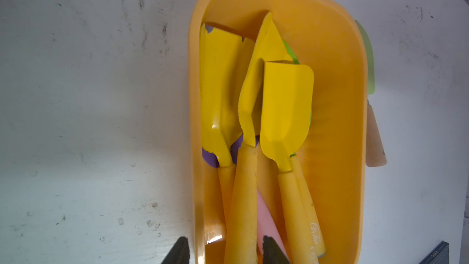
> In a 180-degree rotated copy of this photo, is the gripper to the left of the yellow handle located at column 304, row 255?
no
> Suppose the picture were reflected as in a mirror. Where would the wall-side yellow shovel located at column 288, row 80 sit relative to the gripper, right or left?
left
